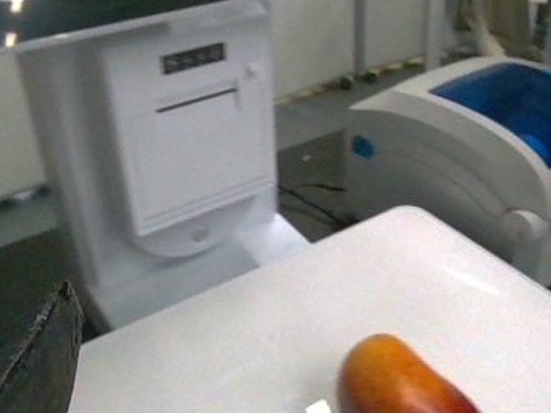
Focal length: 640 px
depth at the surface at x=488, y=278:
47 centimeters
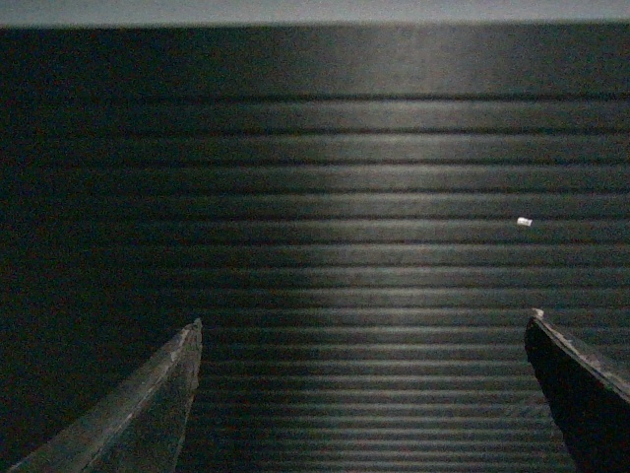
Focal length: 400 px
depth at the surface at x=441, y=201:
30 centimeters
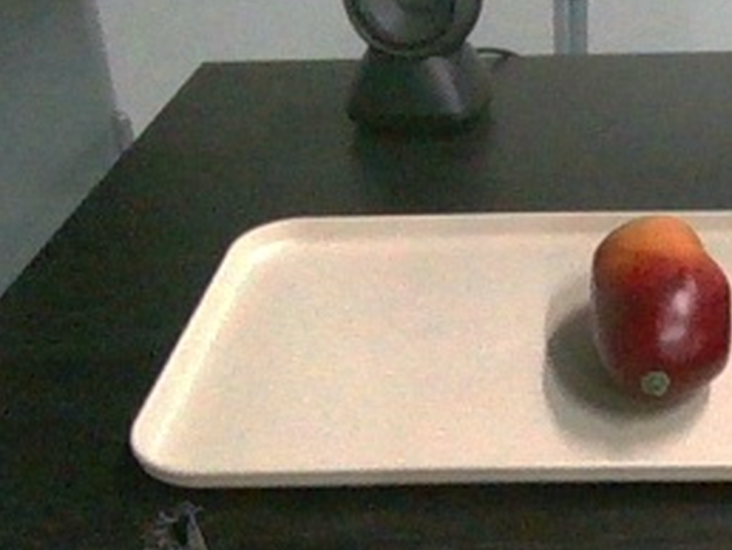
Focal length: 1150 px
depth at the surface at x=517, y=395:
48 centimeters
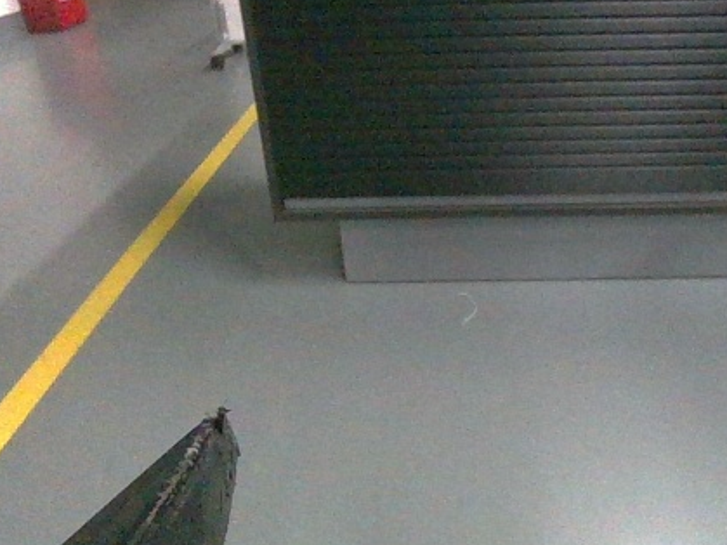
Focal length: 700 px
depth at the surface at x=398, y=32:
102 centimeters
